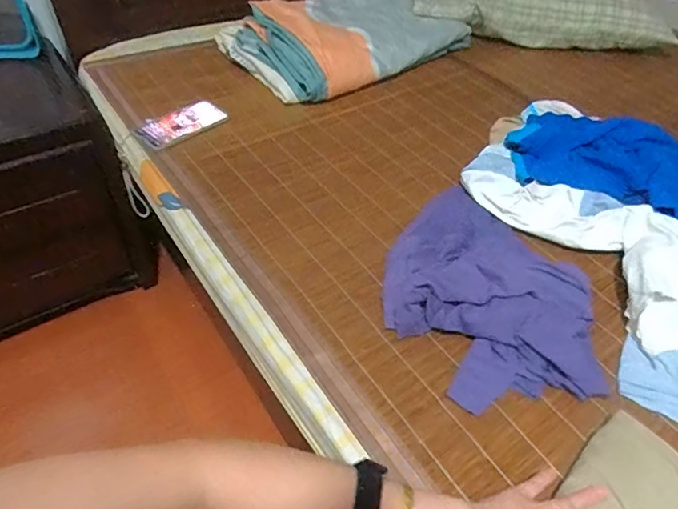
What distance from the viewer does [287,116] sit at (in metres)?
0.994

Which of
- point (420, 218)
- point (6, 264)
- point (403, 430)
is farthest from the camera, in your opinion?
point (6, 264)

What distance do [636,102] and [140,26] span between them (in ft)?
4.065

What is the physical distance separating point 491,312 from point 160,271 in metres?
0.867

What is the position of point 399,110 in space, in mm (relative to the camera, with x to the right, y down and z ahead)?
(121, -289, 1015)

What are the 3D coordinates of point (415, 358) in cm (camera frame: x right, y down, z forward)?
(9.4, 12.7, 62.2)

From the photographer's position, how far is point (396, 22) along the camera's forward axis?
117.5 cm

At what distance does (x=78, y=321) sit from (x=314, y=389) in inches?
34.15

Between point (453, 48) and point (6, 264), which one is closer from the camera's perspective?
point (6, 264)

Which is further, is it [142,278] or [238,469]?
[142,278]

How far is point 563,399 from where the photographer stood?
58.2 cm

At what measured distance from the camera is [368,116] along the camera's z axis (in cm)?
100.3

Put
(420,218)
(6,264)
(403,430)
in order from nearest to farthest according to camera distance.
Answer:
(403,430) → (420,218) → (6,264)

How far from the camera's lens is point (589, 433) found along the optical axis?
557 mm

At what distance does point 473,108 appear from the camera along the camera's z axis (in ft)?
3.459

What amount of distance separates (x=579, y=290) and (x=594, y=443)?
0.626 feet

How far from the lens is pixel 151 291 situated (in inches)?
48.99

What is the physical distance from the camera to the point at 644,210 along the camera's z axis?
731 mm

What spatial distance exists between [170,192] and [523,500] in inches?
25.23

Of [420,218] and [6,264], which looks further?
[6,264]

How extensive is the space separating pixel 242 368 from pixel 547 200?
72.0 cm

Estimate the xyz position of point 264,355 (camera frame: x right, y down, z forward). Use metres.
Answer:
(-0.090, 0.123, 0.634)

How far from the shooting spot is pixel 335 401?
577 mm
